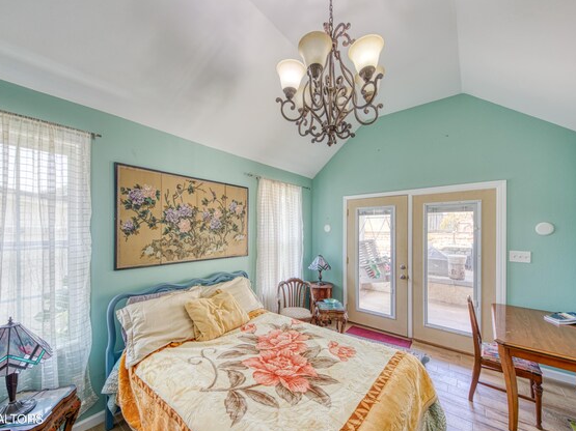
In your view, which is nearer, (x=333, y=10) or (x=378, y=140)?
(x=333, y=10)

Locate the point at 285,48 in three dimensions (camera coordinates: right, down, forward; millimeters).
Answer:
(-23, -1515, 2181)

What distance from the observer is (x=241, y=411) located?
1149 millimetres

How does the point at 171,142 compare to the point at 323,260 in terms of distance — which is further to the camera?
the point at 323,260

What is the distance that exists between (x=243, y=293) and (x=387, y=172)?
2671mm

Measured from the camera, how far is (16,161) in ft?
5.02

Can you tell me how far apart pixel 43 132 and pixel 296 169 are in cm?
297

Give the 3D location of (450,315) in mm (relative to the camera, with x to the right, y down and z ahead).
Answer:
(2065, 1274, 3083)

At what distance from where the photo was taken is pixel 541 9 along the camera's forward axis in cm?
142

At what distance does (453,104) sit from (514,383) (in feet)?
9.88

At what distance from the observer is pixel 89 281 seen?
1.82 metres

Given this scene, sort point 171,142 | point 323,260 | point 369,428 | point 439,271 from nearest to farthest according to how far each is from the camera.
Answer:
point 369,428
point 171,142
point 439,271
point 323,260

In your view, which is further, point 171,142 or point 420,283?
point 420,283

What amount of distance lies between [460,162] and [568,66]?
4.59 ft

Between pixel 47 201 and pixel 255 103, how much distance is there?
200 cm

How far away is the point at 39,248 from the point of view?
5.27 ft

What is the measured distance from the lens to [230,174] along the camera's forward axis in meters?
2.99

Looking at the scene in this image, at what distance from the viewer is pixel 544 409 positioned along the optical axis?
2.10 meters

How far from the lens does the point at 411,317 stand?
3338 millimetres

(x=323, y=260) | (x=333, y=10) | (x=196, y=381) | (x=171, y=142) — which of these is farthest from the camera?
(x=323, y=260)

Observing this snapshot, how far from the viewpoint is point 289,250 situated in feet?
12.4

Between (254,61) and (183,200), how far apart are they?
149 cm

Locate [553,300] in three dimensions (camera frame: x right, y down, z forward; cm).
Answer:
(275, 89, 255)
